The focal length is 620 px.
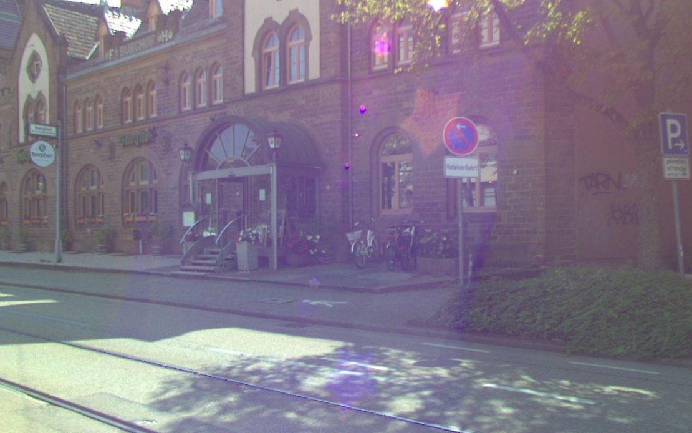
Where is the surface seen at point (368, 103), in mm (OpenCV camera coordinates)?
(626, -3155, 18026)

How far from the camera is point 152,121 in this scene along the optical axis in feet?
81.2

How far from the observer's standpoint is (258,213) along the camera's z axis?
20654mm

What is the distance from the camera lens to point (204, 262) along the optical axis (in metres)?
18.0

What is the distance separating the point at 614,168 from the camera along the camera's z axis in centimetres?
1572

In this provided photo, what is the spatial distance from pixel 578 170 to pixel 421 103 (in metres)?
4.37

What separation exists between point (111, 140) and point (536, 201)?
61.6 feet

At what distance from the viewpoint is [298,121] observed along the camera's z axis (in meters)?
19.1

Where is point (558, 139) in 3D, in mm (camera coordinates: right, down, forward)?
(5041, -1772, 15027)

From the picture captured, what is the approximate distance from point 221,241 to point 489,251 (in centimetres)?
813

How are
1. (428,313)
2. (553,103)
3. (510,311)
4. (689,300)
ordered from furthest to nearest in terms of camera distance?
(553,103) → (428,313) → (510,311) → (689,300)

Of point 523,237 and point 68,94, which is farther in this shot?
point 68,94

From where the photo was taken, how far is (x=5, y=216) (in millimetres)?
33911

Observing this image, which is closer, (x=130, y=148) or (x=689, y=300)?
(x=689, y=300)

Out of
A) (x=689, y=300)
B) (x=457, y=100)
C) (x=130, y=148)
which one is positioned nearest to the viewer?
(x=689, y=300)

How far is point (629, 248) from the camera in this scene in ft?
52.0

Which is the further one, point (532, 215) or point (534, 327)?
point (532, 215)

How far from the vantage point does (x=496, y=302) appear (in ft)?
29.7

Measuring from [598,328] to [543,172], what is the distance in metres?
7.46

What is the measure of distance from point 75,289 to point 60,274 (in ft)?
17.0

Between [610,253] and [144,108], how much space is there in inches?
715

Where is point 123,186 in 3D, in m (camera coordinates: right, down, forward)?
(-9.45, -1.22, 26.08)

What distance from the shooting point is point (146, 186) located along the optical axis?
25.4 metres
